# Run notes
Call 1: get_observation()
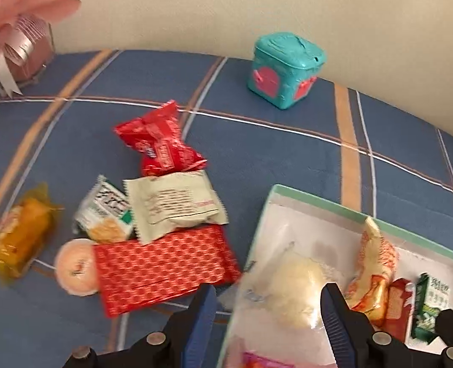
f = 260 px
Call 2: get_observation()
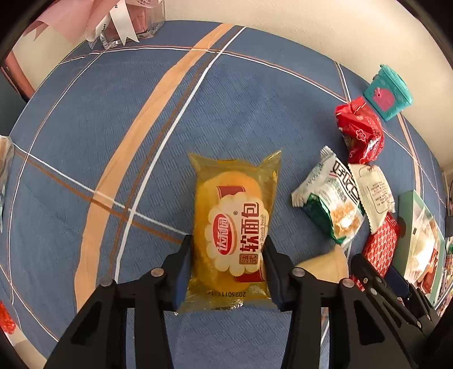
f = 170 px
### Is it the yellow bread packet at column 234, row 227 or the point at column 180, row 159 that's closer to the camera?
the yellow bread packet at column 234, row 227

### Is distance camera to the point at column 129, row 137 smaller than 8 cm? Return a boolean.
false

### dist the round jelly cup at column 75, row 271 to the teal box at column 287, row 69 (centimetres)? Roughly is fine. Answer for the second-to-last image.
31 cm

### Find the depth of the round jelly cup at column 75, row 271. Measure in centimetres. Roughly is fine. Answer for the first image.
18 cm

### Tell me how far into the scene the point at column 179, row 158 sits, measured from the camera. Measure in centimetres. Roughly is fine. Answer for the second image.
14 cm

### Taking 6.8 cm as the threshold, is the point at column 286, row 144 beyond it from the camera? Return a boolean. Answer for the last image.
true

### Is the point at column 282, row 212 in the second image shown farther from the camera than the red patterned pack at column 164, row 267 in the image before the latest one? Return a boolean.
false

